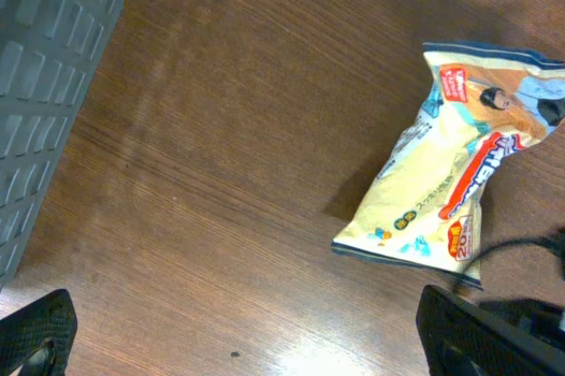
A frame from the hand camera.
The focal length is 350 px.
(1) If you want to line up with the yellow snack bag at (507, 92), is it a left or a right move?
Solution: My answer: right.
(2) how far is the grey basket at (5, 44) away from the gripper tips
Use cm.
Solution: approx 16.0cm
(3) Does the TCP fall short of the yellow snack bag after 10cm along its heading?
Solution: yes
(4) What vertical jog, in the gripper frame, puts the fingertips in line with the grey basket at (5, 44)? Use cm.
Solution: Shift 6.0cm up.
